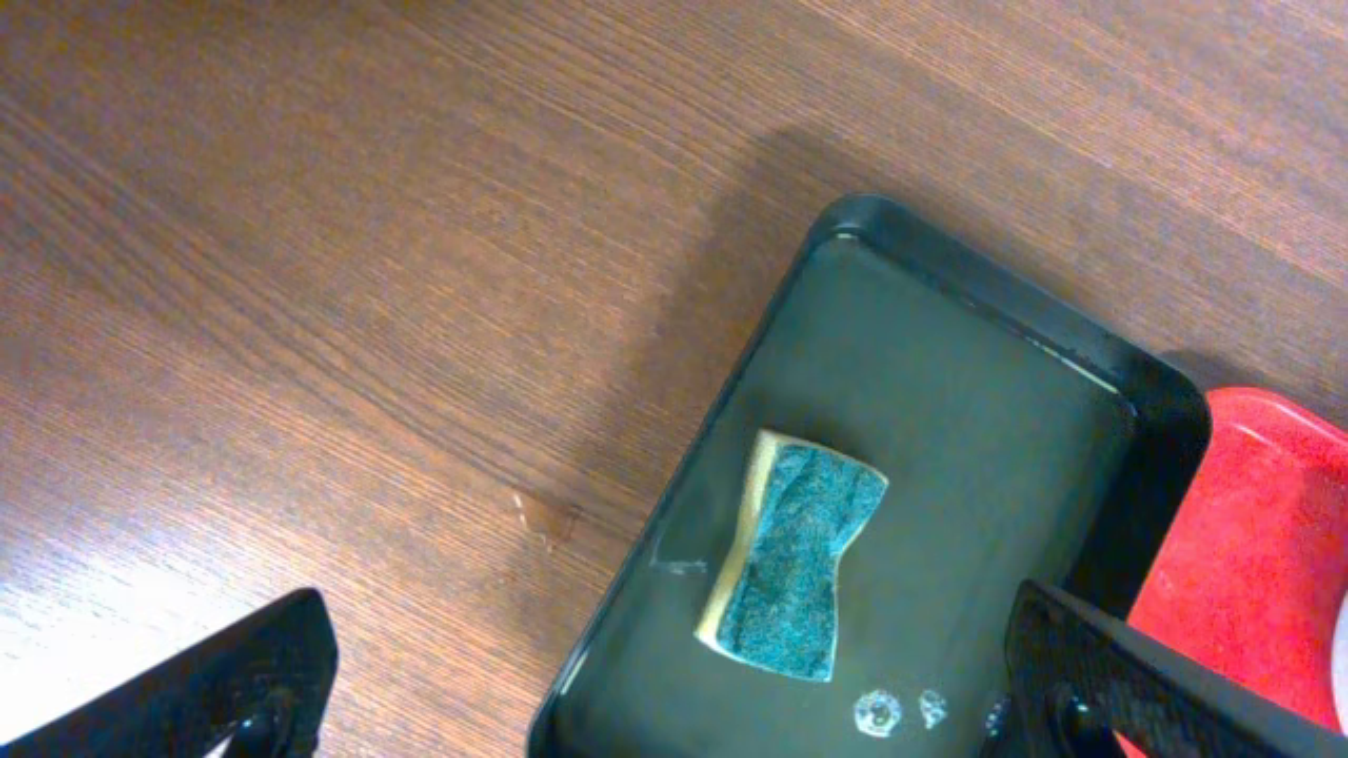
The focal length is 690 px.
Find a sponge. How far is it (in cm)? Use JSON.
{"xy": [811, 491], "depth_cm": 27.8}
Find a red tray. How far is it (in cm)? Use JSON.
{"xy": [1237, 603], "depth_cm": 31.5}
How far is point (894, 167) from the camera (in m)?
0.326
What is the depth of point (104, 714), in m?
0.061
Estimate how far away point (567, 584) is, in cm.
29.7
